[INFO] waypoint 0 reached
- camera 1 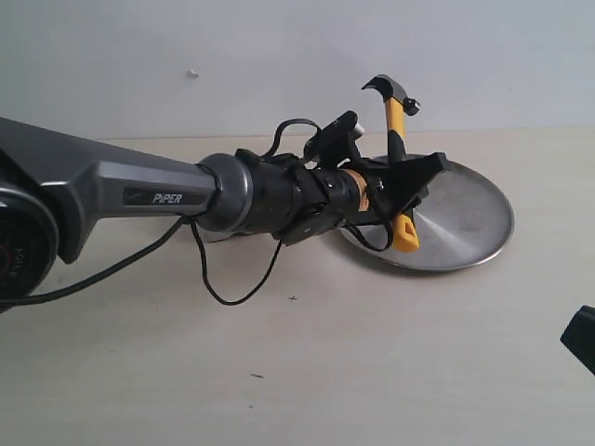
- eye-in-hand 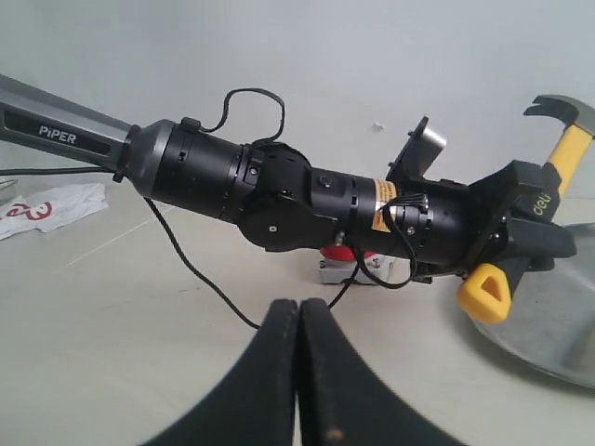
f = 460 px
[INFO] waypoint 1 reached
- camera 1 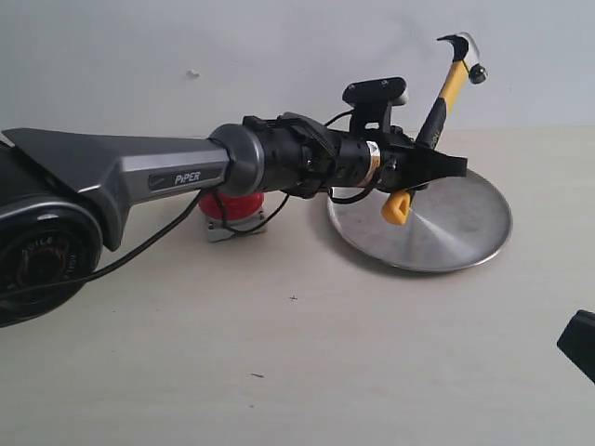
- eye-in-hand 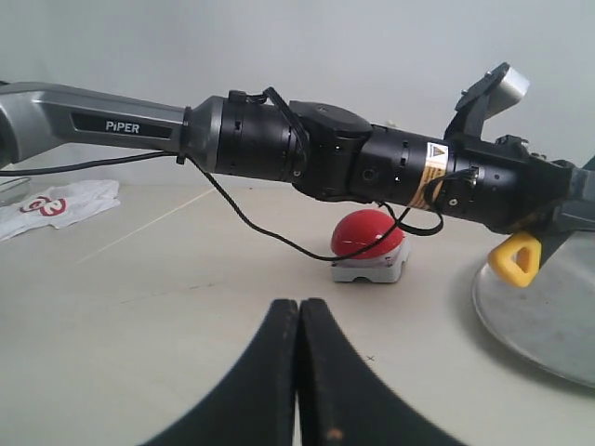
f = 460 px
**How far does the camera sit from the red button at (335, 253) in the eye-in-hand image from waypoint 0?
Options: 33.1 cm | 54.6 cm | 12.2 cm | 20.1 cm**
54.6 cm

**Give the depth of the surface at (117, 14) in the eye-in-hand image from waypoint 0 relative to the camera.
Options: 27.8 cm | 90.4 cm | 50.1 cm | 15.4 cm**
90.4 cm

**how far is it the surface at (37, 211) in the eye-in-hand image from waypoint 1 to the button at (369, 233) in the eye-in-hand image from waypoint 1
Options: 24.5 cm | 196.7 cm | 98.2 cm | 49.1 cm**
98.2 cm

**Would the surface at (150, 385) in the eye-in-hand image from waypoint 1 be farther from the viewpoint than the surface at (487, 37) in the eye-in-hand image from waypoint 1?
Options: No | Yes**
No

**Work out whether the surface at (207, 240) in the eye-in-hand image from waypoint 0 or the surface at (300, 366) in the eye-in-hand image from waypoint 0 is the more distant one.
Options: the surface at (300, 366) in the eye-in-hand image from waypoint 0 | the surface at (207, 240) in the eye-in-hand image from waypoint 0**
the surface at (207, 240) in the eye-in-hand image from waypoint 0

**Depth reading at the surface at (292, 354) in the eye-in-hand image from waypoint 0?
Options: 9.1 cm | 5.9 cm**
9.1 cm

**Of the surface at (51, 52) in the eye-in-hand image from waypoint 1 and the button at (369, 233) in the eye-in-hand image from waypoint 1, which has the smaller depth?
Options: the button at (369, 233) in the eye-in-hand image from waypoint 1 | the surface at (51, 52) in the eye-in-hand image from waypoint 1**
the button at (369, 233) in the eye-in-hand image from waypoint 1

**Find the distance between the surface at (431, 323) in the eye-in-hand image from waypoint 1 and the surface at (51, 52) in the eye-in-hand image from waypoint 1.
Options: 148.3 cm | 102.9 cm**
102.9 cm

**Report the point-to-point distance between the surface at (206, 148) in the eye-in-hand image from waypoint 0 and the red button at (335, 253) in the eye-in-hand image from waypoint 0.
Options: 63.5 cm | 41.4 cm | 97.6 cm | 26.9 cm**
26.9 cm

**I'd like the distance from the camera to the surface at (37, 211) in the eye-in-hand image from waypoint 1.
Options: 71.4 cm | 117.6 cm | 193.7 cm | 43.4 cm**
117.6 cm

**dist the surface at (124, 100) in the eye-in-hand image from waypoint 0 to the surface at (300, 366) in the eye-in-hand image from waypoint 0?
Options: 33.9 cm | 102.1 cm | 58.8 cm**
102.1 cm

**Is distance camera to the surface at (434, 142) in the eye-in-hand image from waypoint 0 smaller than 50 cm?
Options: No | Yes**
Yes

